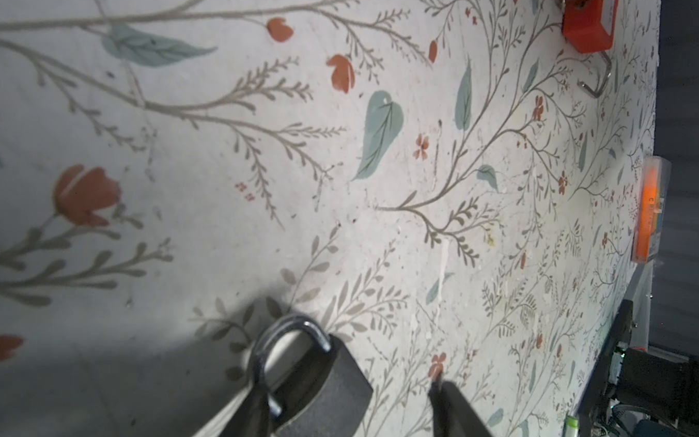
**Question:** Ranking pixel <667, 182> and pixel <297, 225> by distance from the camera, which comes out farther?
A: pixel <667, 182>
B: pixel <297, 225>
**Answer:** A

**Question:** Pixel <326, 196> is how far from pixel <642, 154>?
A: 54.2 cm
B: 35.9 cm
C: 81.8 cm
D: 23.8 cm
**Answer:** A

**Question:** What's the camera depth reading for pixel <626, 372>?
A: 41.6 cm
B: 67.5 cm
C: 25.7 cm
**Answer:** A

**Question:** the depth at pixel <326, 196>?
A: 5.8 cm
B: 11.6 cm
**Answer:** B

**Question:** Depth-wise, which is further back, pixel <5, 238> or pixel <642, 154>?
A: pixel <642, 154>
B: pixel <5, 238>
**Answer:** A

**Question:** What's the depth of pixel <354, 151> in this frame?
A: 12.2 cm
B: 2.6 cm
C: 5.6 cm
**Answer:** A

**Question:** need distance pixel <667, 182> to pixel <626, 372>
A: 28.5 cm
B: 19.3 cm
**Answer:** A

